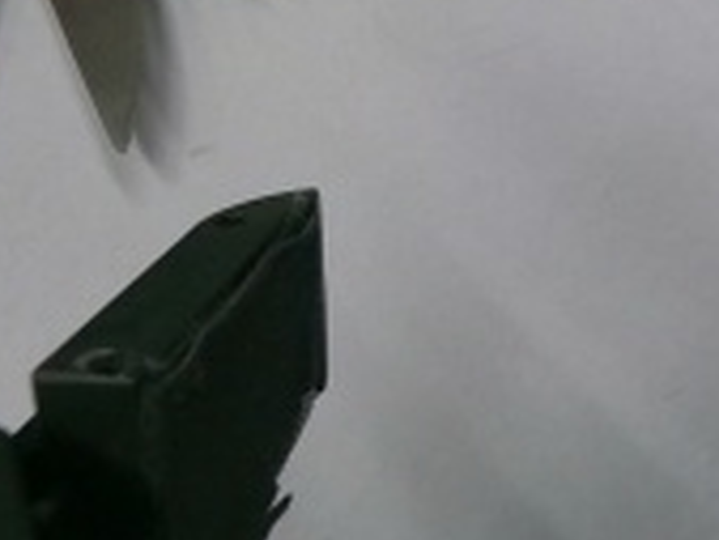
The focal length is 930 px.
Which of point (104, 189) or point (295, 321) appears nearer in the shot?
point (295, 321)

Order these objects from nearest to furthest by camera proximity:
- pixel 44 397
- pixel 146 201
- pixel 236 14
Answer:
1. pixel 44 397
2. pixel 146 201
3. pixel 236 14

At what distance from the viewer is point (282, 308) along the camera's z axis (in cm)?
8.6

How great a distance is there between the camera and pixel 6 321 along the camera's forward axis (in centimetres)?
16.2

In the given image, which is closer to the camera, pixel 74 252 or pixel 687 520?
pixel 687 520

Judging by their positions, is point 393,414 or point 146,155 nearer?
point 393,414

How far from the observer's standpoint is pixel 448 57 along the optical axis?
0.558 feet

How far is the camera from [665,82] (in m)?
0.155

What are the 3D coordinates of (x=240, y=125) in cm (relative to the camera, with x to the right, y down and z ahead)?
(-2.1, -2.6, 17.3)

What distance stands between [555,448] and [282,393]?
54mm

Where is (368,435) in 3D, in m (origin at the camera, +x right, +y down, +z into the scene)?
(0.002, 0.023, 0.136)

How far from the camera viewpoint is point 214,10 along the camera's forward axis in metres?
0.191

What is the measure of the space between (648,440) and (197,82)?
10.7cm

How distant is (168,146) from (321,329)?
0.088 m

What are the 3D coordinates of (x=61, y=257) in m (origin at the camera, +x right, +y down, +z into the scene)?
(-0.047, -0.003, 0.166)

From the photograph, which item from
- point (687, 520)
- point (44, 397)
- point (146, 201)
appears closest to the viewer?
point (44, 397)

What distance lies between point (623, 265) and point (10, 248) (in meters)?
0.102

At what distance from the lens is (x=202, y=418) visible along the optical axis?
0.241ft

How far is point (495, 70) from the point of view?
16.6 cm

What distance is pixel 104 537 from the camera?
2.81 inches

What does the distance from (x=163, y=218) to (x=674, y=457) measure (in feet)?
0.303

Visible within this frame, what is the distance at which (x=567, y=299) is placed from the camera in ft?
0.454

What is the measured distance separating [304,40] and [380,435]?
0.083m
